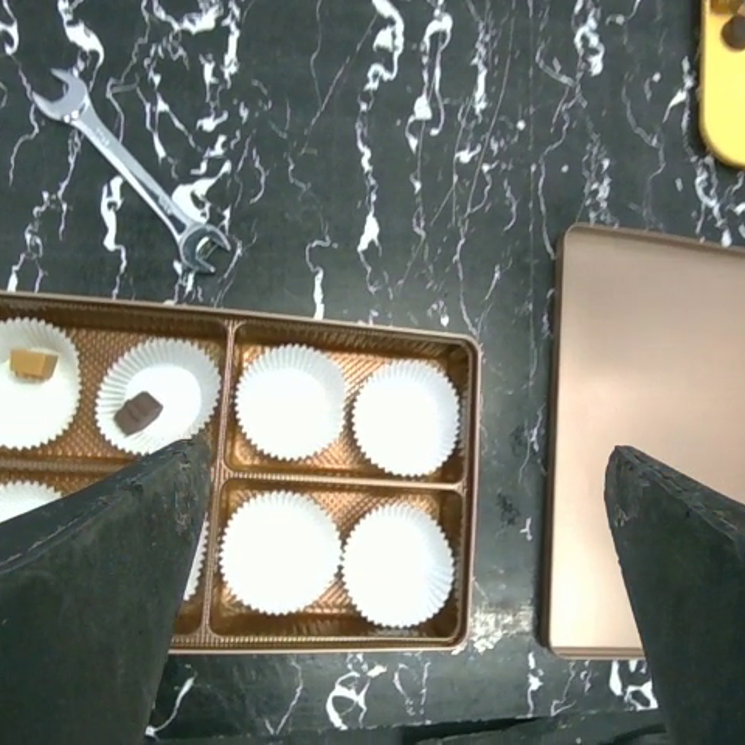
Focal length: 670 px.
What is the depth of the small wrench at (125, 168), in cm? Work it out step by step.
True size ~ 14.5 cm
Opposite edges: (61, 97), (205, 255)
Apparent size = sqrt((205 - 61)**2 + (255 - 97)**2) = 214 px
Distance = focal length * true size / apparent size = 670 * 14.5 / 214 = 45.4 cm
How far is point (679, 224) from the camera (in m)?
0.551
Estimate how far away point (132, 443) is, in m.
0.417
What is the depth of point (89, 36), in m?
0.467
